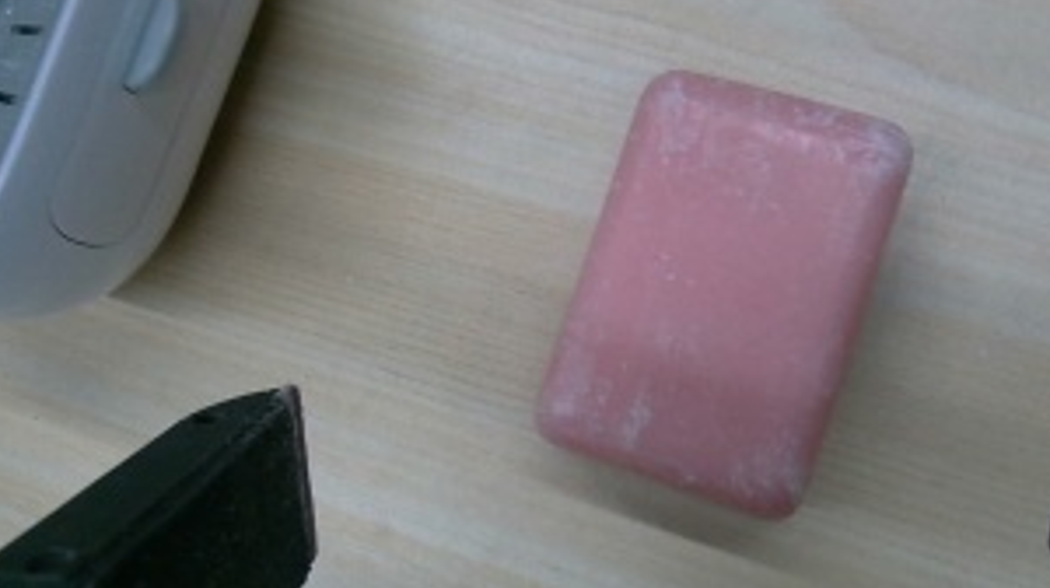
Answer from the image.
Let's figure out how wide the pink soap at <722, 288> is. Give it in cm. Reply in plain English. Measured across, the pink soap at <722, 288> comes to 5.0 cm.
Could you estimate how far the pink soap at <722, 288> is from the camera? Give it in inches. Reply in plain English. The depth of the pink soap at <722, 288> is 5.4 in.
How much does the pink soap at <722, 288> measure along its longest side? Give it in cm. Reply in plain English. Taking its longest dimension, the pink soap at <722, 288> measures about 7.3 cm.
